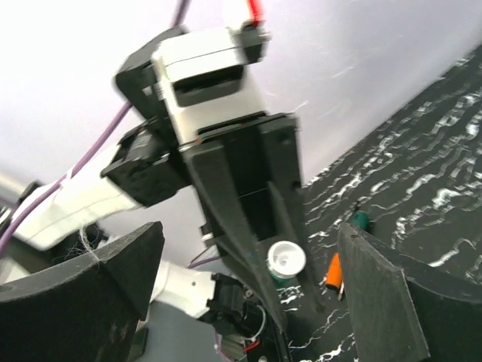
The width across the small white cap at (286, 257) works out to 2 centimetres.
